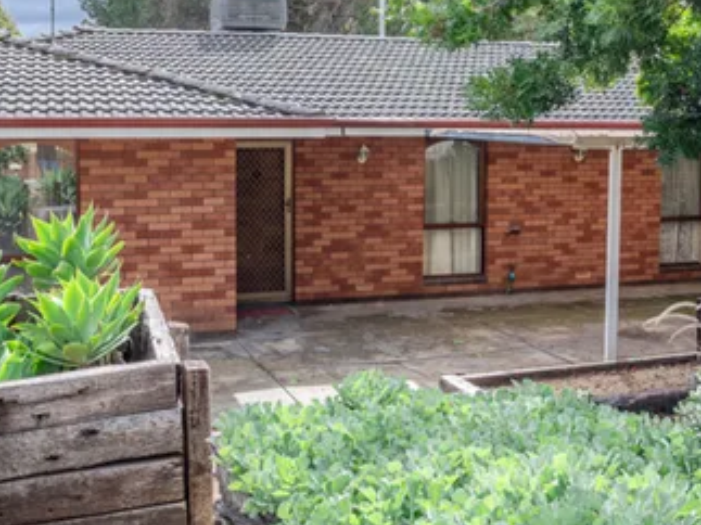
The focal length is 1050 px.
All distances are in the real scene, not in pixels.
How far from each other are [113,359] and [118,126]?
175 inches

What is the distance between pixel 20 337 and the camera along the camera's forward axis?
20.5ft

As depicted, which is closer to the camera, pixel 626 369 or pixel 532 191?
pixel 626 369

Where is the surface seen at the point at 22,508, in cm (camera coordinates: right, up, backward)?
(-167, -126, -550)

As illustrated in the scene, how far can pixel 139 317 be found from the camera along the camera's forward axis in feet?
23.7

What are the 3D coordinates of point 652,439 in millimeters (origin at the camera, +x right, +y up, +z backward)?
(1184, -692, -4079)

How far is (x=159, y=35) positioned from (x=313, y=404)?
13.2 meters

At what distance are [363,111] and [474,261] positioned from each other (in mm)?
3518

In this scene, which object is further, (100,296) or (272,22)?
(272,22)

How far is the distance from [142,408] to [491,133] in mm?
7491

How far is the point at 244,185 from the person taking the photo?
47.8ft

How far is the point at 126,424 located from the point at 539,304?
986 centimetres

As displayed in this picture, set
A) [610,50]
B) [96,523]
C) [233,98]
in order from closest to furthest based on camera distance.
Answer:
1. [96,523]
2. [610,50]
3. [233,98]

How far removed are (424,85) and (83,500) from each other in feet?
33.2

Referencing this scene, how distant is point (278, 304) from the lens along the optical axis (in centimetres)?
1453

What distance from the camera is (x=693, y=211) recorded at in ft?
53.0

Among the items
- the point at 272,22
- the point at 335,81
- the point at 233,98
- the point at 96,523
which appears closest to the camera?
the point at 96,523

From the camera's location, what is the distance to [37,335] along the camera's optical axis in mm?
6073

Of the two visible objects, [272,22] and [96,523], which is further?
[272,22]

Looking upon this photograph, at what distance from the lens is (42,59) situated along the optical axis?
42.0 feet

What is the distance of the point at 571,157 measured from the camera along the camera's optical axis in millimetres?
14988

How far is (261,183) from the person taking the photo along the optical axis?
14.6 meters

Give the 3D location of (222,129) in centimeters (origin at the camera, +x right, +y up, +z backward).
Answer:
(-134, 142, -1119)
